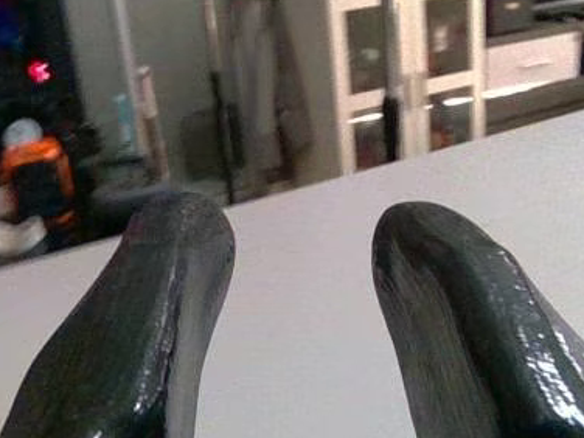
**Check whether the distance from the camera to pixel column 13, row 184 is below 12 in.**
no

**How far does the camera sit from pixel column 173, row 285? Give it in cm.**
7.1

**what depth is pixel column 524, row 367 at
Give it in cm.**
6.3

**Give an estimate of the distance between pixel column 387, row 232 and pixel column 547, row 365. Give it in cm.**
4.2

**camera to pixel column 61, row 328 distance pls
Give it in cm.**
6.7

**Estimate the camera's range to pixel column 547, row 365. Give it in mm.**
64

